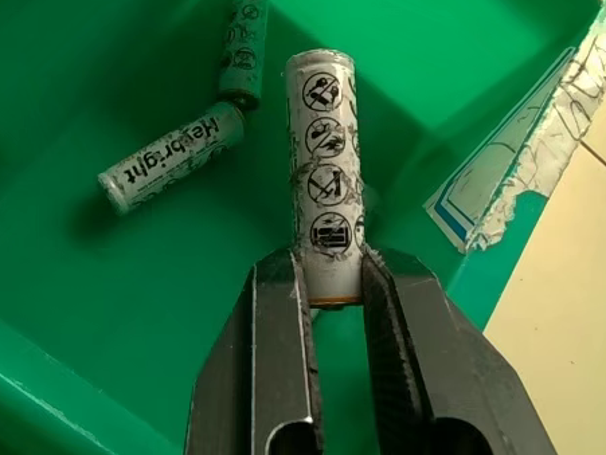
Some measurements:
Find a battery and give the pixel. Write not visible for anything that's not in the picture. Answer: [324, 173]
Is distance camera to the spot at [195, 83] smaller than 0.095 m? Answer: no
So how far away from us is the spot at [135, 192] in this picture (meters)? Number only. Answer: 0.154
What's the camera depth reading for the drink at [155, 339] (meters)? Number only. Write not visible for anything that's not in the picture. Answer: not visible
